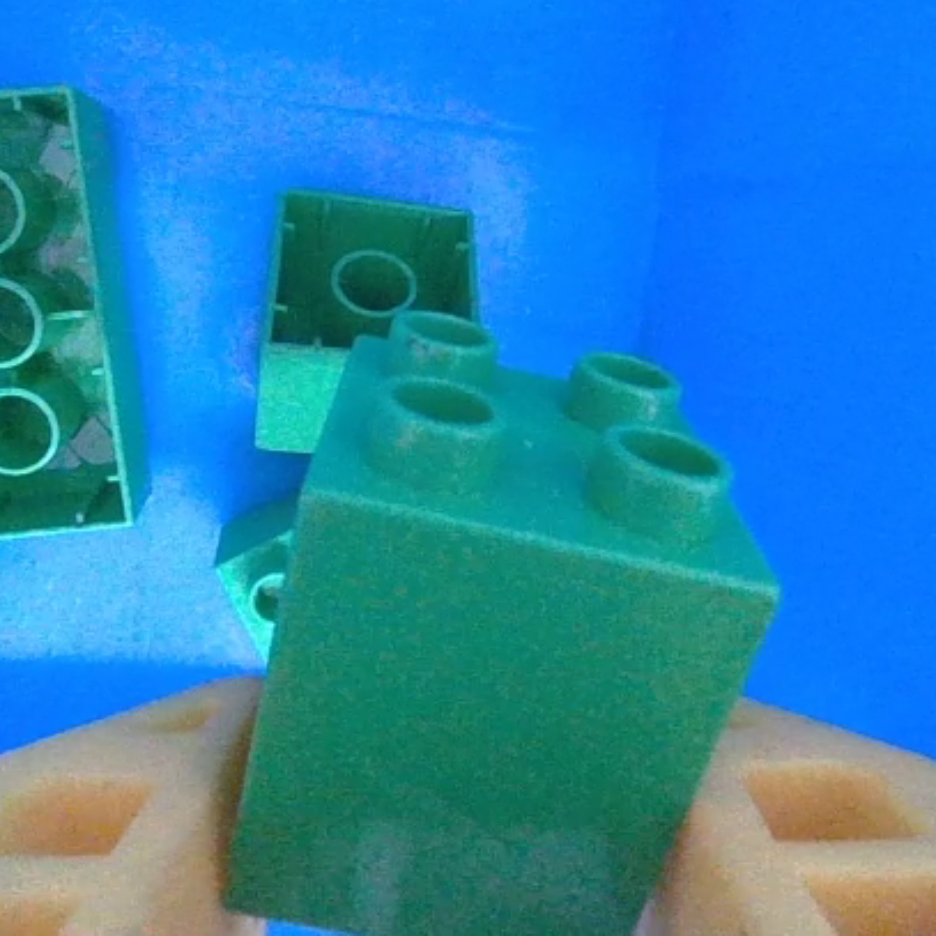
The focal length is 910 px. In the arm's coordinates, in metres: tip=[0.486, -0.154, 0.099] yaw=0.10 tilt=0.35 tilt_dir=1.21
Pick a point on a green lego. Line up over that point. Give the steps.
Green lego: at (525, 603)
Spot straight below the gripper: (440, 724)
Gap right in the picture ≈ 0.001 m
Gap up in the picture ≈ 0.025 m
Picture right, in the arm's axes = (cos(yaw), sin(yaw)) = (cos(0.10), sin(0.10)) = (0.995, 0.100)
Picture up, in the arm's axes = (-sin(yaw), cos(yaw)) = (-0.100, 0.995)
Move = gap right × picture right + gap up × picture up = 0.001 × (0.995, 0.100) + 0.025 × (-0.100, 0.995) = (-0.002, 0.025) m
Target = tip + move = (0.486, -0.154) + (-0.002, 0.025) = (0.484, -0.129) m
Length of the move = √((-0.002)² + 0.025²) = 0.025 m
Lined up before moving (within 0.02 m)? 0.025 ≥ 0.02, so no
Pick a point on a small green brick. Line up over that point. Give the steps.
Small green brick: at (357, 258)
Spot straight below the gripper: (440, 724)
Gap right in the picture ≈ -0.004 m
Gap up in the picture ≈ 0.048 m
Picture right, in the arm's axes = (cos(yaw), sin(yaw)) = (cos(0.10), sin(0.10)) = (0.995, 0.100)
Picture up, in the arm's axes = (-sin(yaw), cos(yaw)) = (-0.100, 0.995)
Move = gap right × picture right + gap up × picture up = -0.004 × (0.995, 0.100) + 0.048 × (-0.100, 0.995) = (-0.009, 0.047) m
Target = tip + move = (0.486, -0.154) + (-0.009, 0.047) = (0.477, -0.107) m
Length of the move = √((-0.009)² + 0.047²) = 0.048 m
Lined up before moving (within 0.02 m)? 0.048 ≥ 0.02, so no
